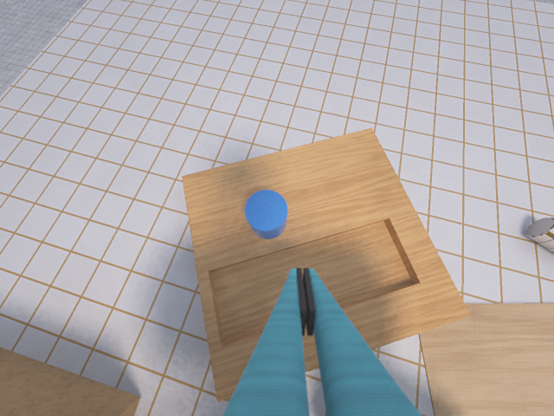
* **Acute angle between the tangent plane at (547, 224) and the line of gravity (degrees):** 1
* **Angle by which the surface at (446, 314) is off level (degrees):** 0
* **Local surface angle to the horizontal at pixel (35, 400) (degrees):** 90
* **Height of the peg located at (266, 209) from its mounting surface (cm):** 3
